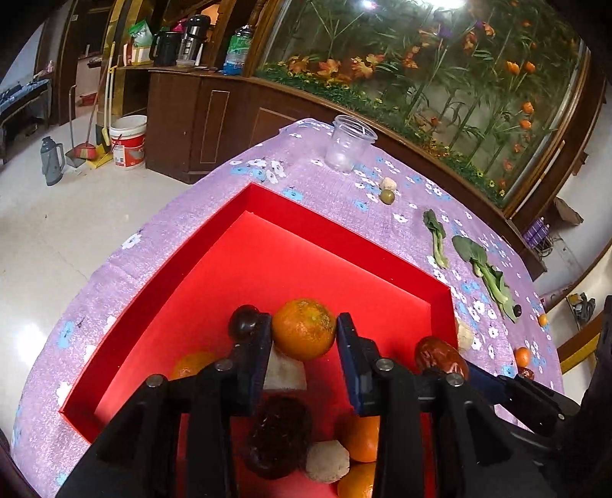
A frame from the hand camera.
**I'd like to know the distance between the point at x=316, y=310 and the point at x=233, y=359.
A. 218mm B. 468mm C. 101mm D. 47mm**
D.

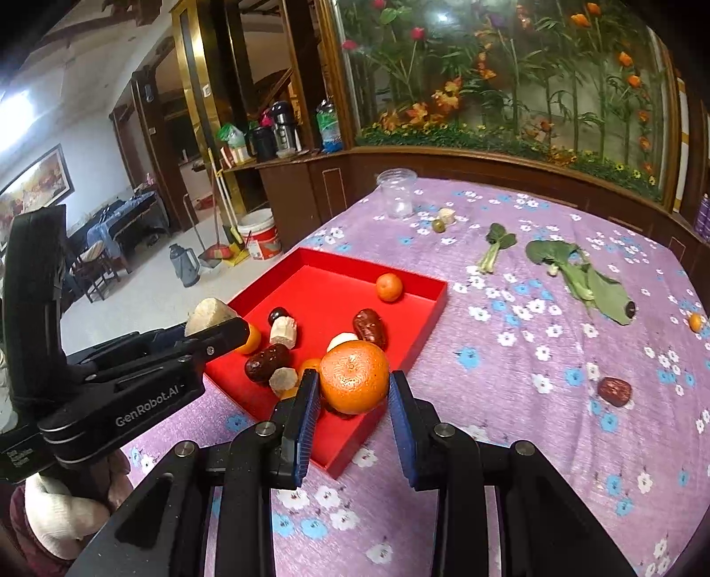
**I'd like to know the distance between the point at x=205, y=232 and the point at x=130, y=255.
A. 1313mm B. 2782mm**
A.

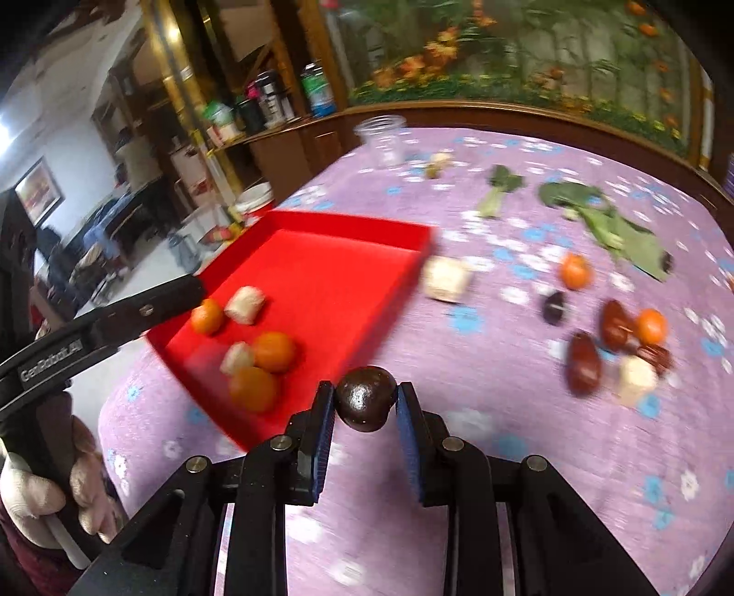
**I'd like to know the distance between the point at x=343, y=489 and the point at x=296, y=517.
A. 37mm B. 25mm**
A.

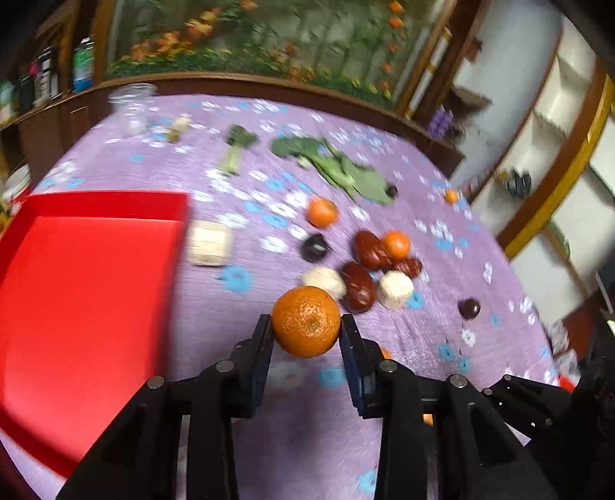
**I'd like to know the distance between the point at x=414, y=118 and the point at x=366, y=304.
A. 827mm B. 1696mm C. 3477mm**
B.

